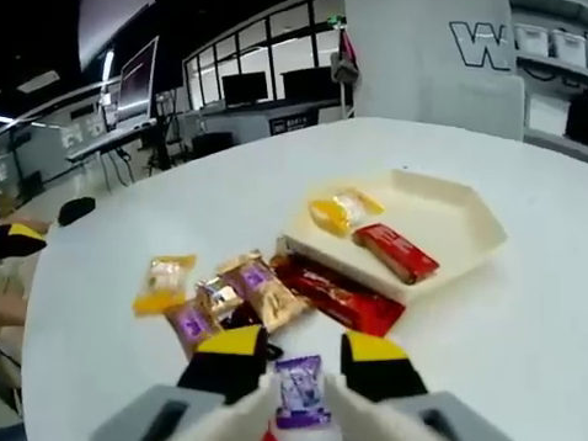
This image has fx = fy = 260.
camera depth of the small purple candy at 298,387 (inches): 4.6
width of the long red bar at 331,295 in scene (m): 0.029
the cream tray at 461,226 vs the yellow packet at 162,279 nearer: yellow packet
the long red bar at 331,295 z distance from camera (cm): 16.9
